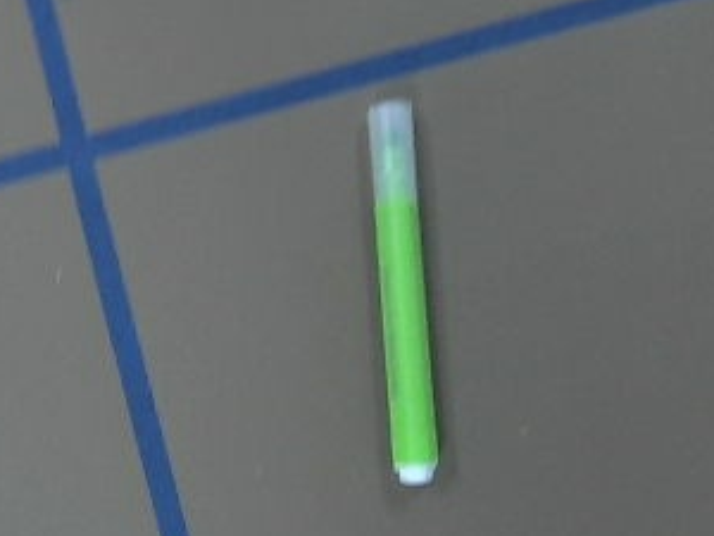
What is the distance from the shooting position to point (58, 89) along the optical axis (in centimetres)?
40.5

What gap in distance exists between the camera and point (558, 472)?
1.315ft

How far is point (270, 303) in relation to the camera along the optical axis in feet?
1.32

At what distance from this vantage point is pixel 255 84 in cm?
40.7

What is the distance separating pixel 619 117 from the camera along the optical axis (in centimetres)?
41.1

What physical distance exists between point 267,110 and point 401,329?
0.09m

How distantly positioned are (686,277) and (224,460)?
17.3 centimetres

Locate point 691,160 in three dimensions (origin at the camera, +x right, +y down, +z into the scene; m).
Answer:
(0.118, -0.038, 0.411)

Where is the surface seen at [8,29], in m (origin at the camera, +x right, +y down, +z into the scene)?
(-0.124, -0.085, 0.406)

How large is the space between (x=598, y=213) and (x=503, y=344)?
0.06 m

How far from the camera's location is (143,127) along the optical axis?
405mm

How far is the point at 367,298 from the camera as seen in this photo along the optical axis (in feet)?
1.32

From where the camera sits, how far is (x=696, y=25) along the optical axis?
0.41 metres

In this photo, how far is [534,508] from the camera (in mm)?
400

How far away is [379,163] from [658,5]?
11.6cm

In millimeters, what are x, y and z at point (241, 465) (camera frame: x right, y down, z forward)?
(-40, 68, 397)

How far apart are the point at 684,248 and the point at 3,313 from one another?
239 mm

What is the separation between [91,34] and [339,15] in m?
0.09
